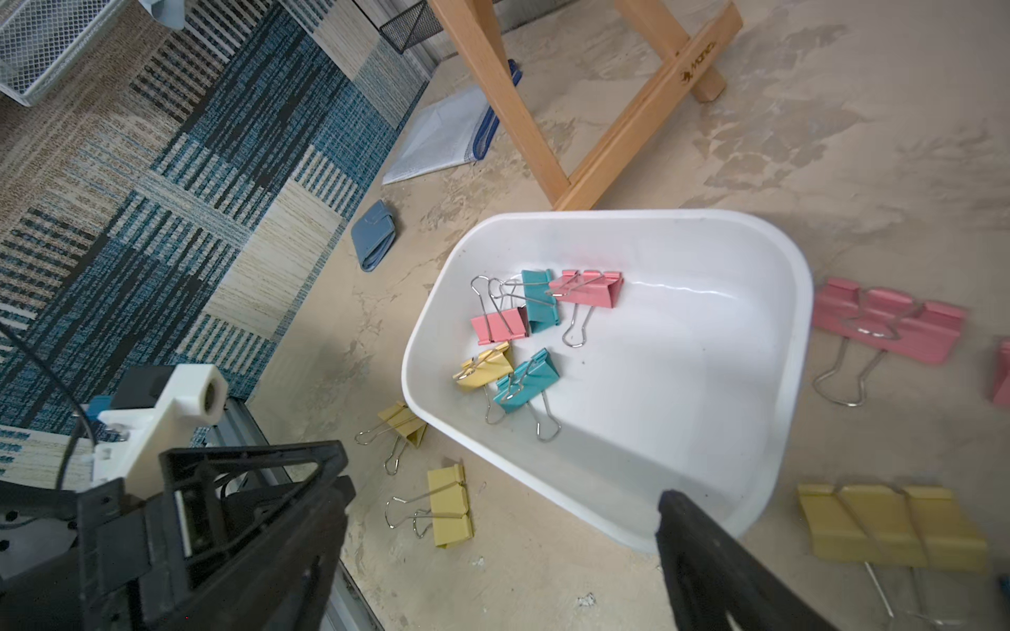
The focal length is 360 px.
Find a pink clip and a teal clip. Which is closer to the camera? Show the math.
Pink clip: at (878, 316), depth ≈ 17.3 cm
Teal clip: at (534, 375), depth ≈ 27.0 cm
Comparison: 17.3 < 27.0
Closer to the camera: pink clip
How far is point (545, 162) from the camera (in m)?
0.282
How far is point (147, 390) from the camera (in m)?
0.205
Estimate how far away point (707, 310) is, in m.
0.236
